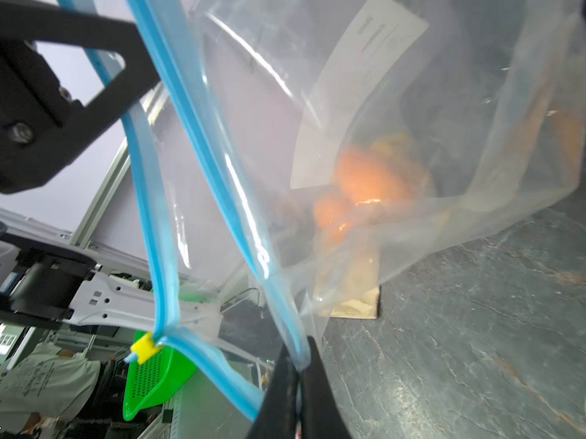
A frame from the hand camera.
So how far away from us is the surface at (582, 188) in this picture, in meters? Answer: Somewhere near 0.244 m.
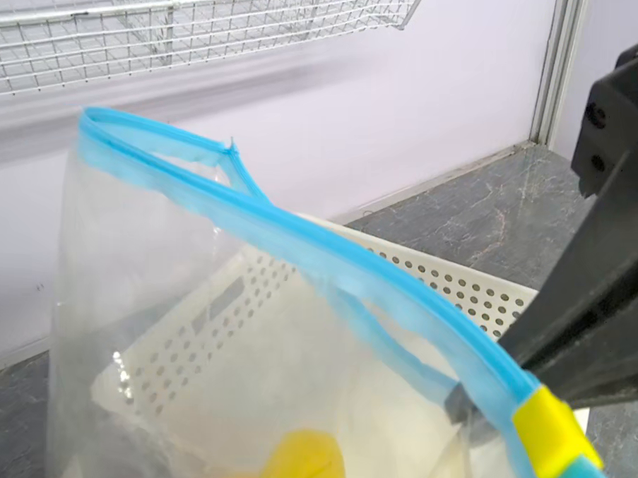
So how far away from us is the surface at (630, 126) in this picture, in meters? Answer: Somewhere near 0.109 m.
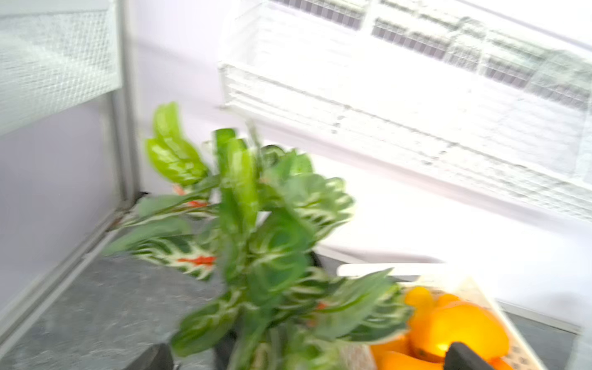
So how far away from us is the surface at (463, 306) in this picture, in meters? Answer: Somewhere near 0.364 m.
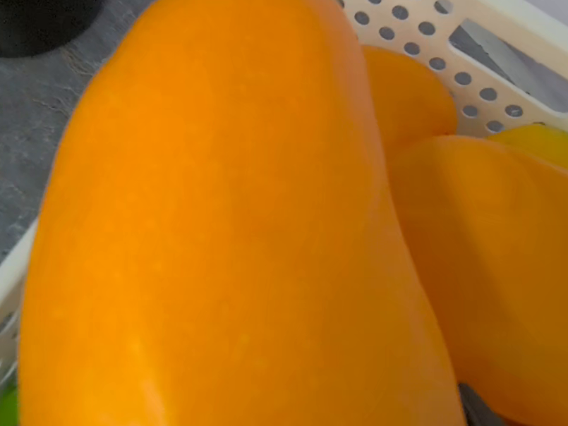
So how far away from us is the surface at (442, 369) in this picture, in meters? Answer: Somewhere near 0.076 m.
